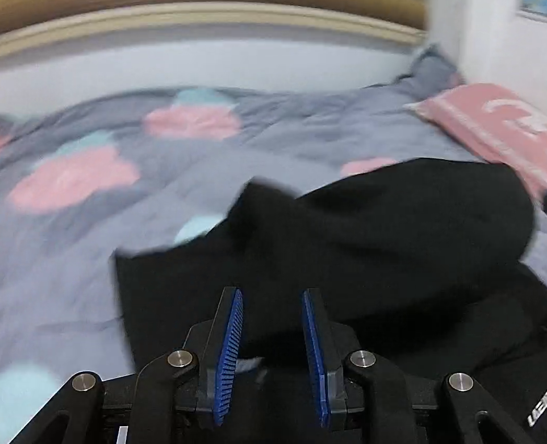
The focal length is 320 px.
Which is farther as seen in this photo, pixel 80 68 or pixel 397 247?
pixel 80 68

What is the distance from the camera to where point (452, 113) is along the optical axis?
75.1 centimetres

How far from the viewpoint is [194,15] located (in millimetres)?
666

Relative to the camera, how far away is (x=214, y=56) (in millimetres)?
776

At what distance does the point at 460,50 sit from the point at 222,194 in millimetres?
937

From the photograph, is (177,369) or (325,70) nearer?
(177,369)

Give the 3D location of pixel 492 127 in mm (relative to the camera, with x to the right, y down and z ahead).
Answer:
(561, -238, 659)

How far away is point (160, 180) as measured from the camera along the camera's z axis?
19.49 inches

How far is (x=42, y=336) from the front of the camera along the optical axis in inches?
9.21

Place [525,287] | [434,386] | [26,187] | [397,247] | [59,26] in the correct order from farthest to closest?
[59,26], [26,187], [525,287], [397,247], [434,386]

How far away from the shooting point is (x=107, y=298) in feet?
0.959

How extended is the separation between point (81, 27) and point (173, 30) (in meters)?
0.242

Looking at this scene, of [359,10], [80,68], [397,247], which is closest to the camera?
[397,247]

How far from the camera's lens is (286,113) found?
76.4 centimetres

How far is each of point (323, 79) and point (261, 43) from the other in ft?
0.777

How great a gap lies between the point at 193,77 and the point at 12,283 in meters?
0.699

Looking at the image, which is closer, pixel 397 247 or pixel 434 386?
pixel 434 386

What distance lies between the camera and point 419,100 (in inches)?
35.64

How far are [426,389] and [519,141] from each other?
0.801 meters

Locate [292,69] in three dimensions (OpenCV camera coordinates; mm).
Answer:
(57, -448, 876)

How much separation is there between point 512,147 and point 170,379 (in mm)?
836

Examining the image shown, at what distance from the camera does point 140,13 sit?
2.005 ft

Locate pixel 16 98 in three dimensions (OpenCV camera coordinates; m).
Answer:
(-0.687, -0.321, 0.611)
